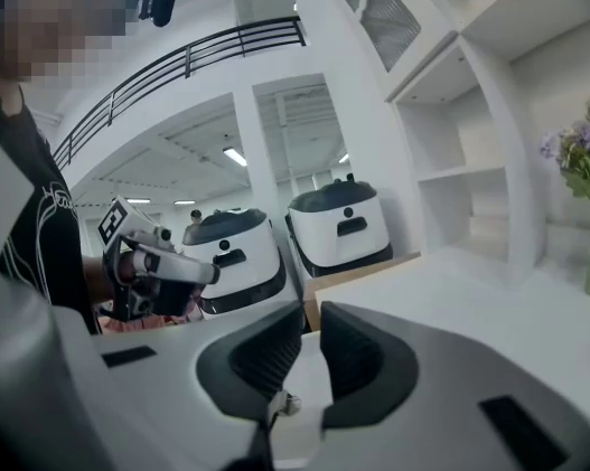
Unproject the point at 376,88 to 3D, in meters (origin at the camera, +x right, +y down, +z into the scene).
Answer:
(0.452, -0.828, 0.680)

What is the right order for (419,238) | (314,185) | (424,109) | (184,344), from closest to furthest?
1. (184,344)
2. (424,109)
3. (419,238)
4. (314,185)

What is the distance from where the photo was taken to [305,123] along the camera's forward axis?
256.5cm

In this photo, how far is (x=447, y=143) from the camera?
1.207 ft

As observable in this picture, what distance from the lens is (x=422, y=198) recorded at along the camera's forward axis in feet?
1.308

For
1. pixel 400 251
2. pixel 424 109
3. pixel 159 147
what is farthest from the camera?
pixel 159 147

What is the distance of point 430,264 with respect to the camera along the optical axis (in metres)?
0.395

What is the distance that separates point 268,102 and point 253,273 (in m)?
2.282

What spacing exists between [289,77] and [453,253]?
2008 millimetres

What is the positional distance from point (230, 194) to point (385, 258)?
217.72 inches

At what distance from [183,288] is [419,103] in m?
0.718

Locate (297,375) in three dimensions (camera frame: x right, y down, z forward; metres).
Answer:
(-0.001, 0.405, 0.417)

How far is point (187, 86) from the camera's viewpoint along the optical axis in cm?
128.8

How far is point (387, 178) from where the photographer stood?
3.050ft

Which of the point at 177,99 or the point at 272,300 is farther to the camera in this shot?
the point at 177,99

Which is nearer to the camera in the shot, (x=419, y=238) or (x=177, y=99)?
(x=419, y=238)

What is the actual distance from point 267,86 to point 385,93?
5.443 feet

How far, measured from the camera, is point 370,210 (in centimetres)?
82.2

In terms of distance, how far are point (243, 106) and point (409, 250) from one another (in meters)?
1.902

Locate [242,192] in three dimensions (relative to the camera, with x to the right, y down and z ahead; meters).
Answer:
(-1.789, -1.407, 5.461)

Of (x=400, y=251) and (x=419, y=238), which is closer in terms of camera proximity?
(x=419, y=238)

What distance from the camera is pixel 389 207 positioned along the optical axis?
3.358 ft

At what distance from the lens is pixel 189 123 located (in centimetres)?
190.9
